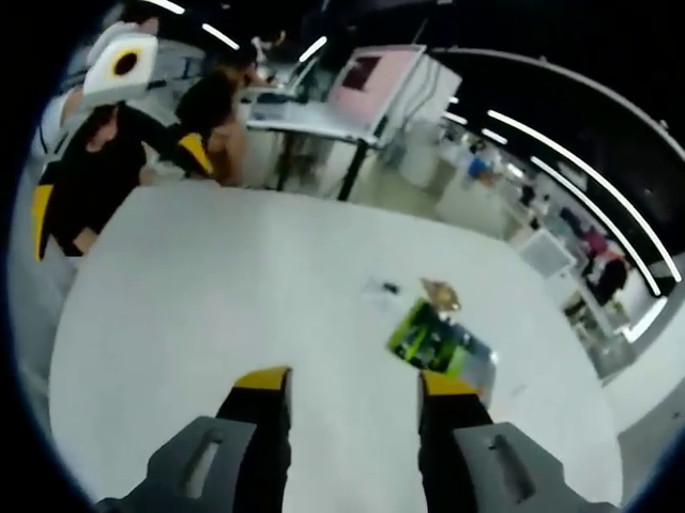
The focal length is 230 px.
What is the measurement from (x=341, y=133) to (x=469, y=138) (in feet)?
13.382

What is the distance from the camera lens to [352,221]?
0.408 m

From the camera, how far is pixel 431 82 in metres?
2.665

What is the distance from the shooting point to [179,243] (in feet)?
0.731

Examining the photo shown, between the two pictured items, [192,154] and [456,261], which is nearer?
[192,154]

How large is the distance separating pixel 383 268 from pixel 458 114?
4707mm

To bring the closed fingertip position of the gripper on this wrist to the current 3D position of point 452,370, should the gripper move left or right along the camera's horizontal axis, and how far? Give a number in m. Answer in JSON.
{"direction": "right", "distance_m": 0.105}

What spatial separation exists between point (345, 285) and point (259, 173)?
5.254 feet

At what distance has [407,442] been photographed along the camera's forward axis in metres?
0.160

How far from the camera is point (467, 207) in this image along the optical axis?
230.1cm

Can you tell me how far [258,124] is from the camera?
30.5 cm

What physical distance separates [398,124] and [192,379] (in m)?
4.036

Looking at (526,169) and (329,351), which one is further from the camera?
(526,169)

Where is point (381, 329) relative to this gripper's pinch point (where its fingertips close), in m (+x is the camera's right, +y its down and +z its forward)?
(0.018, 0.016, 0.124)

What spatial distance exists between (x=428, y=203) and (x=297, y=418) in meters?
3.200

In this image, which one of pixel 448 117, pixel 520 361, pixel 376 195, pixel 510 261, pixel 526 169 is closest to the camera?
pixel 520 361

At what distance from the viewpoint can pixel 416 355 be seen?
0.239 meters

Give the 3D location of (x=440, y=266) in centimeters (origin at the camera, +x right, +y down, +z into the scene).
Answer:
(15.9, -0.2, 41.0)

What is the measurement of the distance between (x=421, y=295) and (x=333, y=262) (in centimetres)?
13.7

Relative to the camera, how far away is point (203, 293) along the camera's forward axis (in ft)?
0.643

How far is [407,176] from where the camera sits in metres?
3.402

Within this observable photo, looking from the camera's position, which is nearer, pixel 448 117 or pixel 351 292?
pixel 351 292

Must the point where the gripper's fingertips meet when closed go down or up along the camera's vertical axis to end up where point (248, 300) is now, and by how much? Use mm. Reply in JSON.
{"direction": "up", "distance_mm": 21}

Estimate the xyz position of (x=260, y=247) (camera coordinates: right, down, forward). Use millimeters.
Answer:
(-123, -26, 276)

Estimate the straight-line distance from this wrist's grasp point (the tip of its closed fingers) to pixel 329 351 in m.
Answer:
0.094

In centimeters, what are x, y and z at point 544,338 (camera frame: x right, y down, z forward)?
(44.9, 16.9, 38.6)

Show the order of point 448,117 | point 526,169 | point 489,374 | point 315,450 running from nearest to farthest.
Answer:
1. point 315,450
2. point 489,374
3. point 526,169
4. point 448,117
